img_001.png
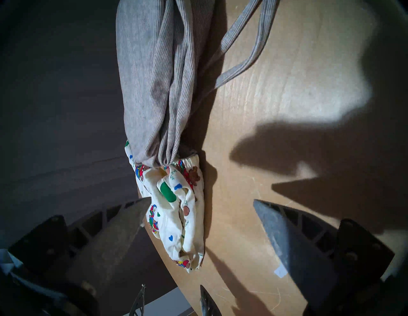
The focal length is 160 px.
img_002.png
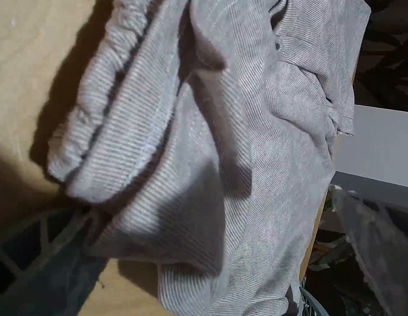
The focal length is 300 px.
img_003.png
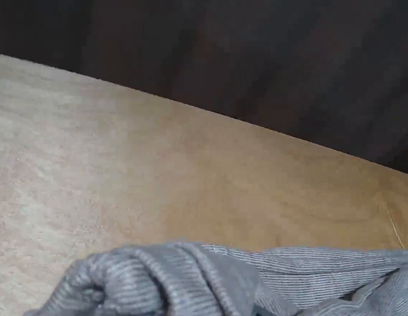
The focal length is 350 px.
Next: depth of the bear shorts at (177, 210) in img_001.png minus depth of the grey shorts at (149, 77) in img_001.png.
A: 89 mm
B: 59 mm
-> B
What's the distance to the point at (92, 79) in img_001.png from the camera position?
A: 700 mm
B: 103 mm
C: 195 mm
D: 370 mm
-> A
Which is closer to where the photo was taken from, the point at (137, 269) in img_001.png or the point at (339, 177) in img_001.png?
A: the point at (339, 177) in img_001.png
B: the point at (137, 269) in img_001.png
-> A
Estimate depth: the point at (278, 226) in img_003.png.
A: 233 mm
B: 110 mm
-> A
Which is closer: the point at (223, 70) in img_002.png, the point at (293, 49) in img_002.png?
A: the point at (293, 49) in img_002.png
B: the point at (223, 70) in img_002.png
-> B
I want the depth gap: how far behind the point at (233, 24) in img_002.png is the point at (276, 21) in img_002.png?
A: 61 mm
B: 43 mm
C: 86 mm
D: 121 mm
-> B
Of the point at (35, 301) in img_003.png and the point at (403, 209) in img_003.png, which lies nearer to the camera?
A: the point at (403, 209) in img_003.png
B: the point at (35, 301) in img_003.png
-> B
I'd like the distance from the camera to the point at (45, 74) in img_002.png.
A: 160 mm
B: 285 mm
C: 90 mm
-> C
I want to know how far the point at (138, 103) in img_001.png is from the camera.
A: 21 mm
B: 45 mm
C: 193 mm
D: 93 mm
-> C
